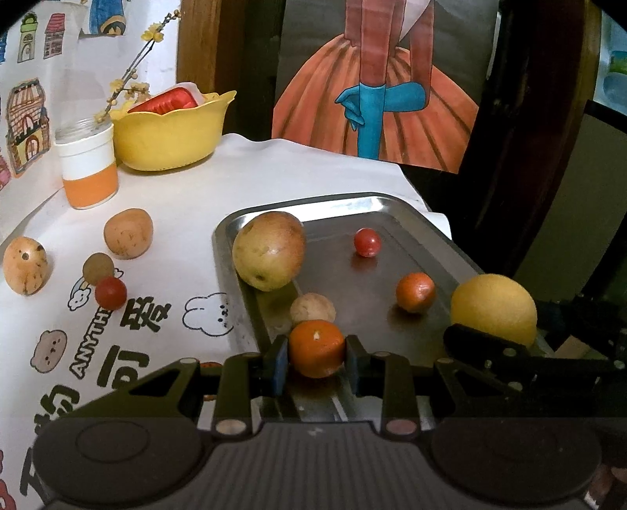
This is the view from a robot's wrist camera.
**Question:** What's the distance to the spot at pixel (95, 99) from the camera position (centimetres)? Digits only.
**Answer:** 27.7

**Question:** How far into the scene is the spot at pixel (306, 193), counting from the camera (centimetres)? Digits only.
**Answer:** 35.3

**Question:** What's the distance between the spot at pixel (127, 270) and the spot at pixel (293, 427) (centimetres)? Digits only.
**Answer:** 22.0

